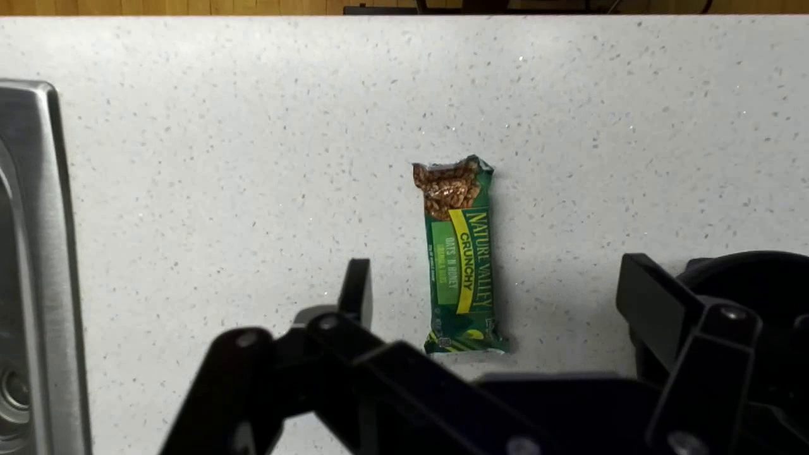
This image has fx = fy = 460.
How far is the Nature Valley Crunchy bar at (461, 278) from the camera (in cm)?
29.7
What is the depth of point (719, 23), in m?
0.28
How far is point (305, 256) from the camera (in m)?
0.32
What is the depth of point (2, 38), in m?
0.31
